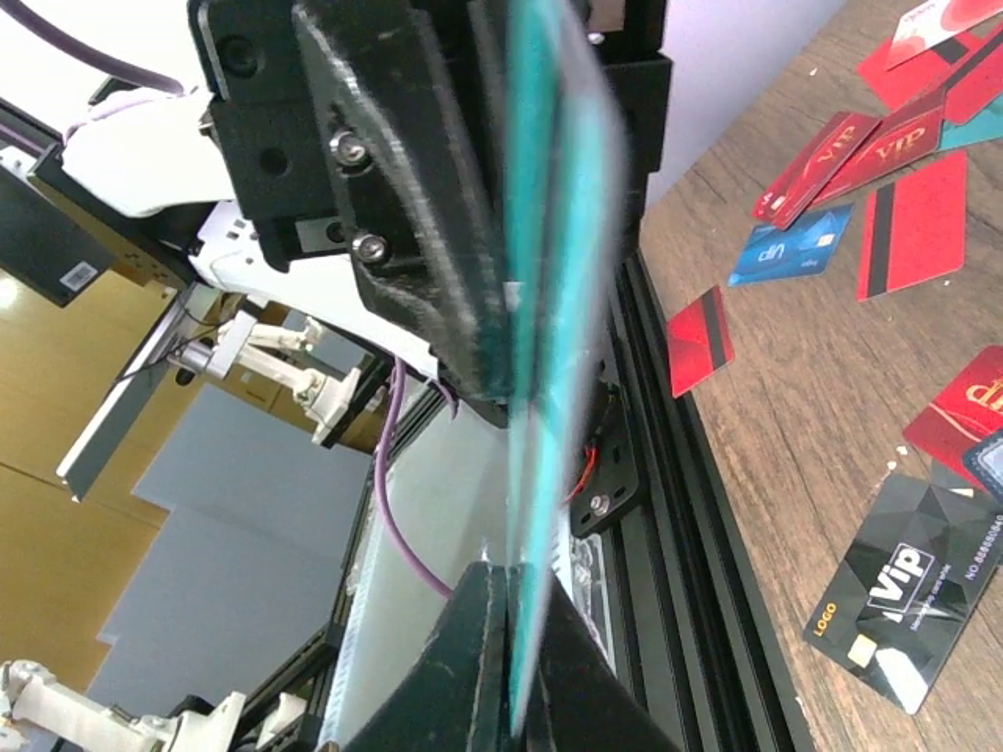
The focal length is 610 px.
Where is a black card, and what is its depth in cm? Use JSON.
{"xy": [914, 572], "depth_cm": 24.6}
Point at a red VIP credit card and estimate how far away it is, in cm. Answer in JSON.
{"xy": [963, 415], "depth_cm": 26.1}
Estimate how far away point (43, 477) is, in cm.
294.7
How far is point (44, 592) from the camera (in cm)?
290.7
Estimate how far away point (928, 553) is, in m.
0.24
